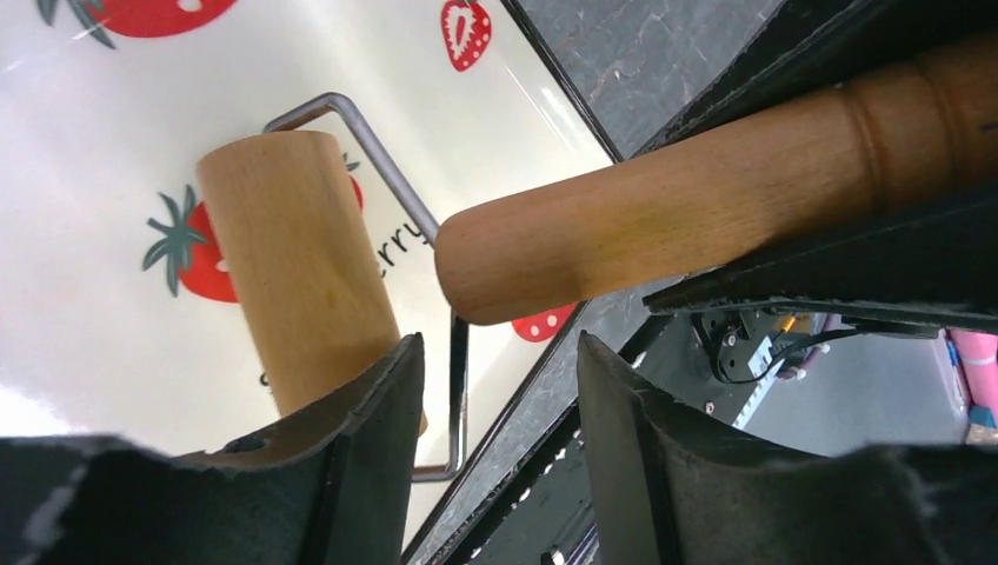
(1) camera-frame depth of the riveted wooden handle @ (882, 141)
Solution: 0.081 m
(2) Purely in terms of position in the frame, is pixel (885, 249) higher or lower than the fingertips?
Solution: higher
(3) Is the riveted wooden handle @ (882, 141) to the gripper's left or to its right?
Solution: right
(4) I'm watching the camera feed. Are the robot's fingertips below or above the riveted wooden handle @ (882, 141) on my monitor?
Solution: below
